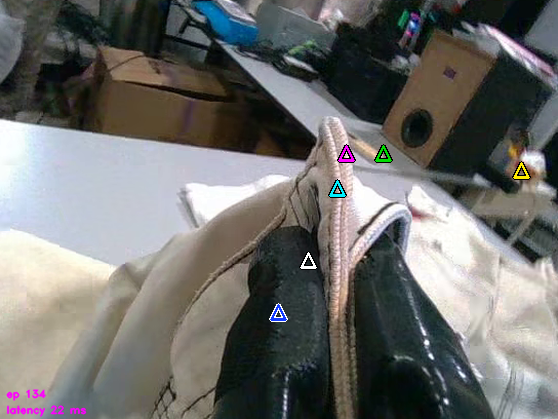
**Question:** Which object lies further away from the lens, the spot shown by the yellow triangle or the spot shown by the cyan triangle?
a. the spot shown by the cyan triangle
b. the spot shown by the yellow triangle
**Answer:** b

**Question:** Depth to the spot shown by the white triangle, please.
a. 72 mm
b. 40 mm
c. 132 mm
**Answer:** a

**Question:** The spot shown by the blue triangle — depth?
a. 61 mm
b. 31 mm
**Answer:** a

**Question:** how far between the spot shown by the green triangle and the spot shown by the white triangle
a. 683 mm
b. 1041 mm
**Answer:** b

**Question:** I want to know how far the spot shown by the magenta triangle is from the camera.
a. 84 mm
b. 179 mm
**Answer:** a

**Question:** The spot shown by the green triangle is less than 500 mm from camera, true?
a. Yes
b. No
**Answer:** b

